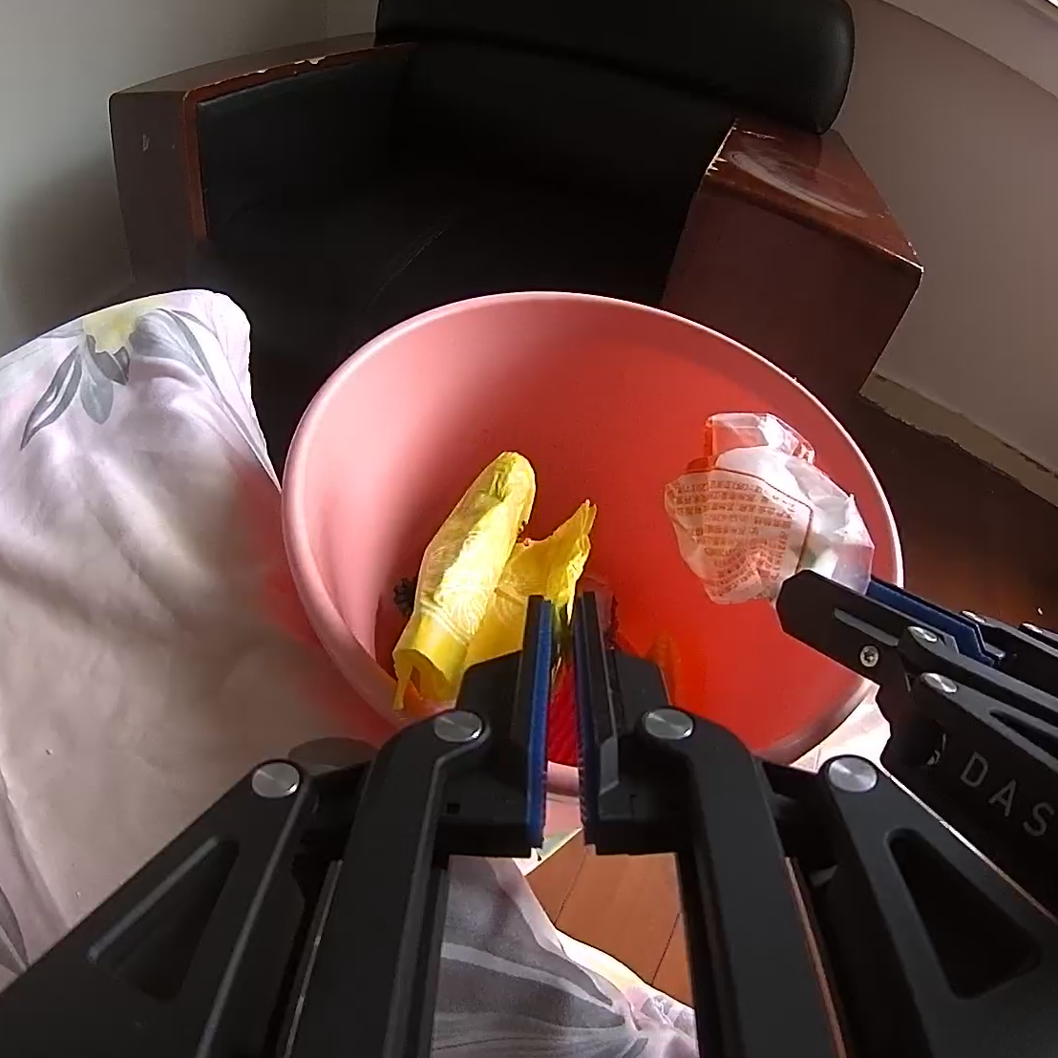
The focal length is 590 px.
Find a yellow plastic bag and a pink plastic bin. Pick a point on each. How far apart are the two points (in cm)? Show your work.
Yellow plastic bag: at (465, 560), depth ≈ 14.5 cm
Pink plastic bin: at (603, 391), depth ≈ 29.9 cm
Offset in the image plane ≈ 7.6 cm
Depth offset = 29.9 − 14.5 = 15.4 cm
Straight-line distance = √(offset in the image plane² + depth offset²) = √(7.6² + 15.4²) = 17.2 cm
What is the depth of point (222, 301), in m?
0.31
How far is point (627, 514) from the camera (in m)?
0.34
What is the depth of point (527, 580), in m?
0.15
